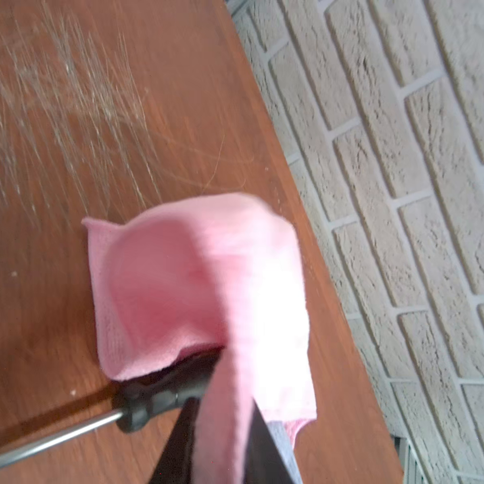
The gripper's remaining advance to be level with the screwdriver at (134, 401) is 1 inch.
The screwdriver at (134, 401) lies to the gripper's left.
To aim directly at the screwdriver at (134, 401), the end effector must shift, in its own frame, down.
